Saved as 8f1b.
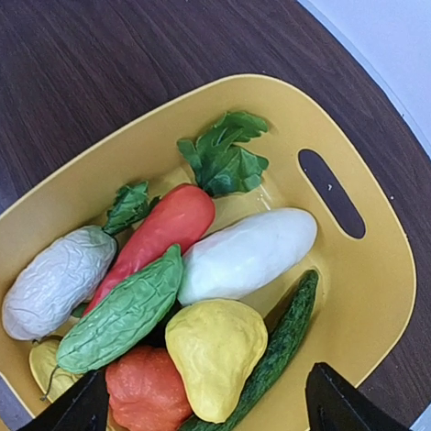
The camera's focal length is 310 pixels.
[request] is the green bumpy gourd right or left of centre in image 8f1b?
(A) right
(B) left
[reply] B
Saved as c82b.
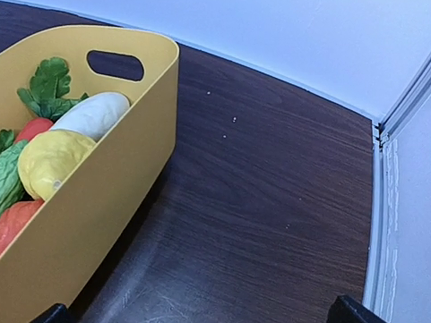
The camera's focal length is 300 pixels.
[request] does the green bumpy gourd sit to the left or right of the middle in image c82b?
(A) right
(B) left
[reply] B
